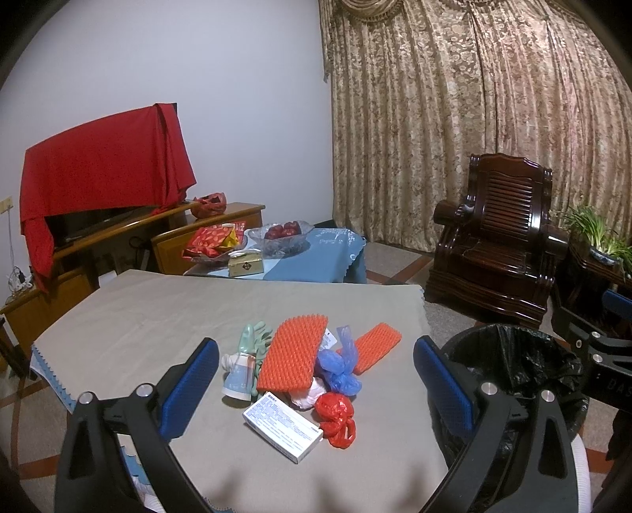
What depth would a depth sensor at the camera report for the table at <118, 315> in centimeters? Just the number. 57.5
What's the depth of the surface at <337, 119> in this frame in centimeters? Just the number. 233.4
How do the white box at <282, 426> and the blue bag at <335, 367> compare, which is closer to the camera? white box
Distance of the surface at <161, 239> from the lens in centimeters? Just the number. 120.7
How much greater is the camera distance to the surface at <181, 195> than to the surface at <488, 270> in centimeters? Just the number. 22.2
distance camera the surface at <179, 158>
Answer in centimeters. Just the number. 120.1
Does the paper cup at <237, 375> fall at a range of less than 60 centimeters from the camera? Answer yes or no. yes
please estimate depth for the crumpled red bag at <335, 414>
Answer in centimeters. Just the number. 29.1
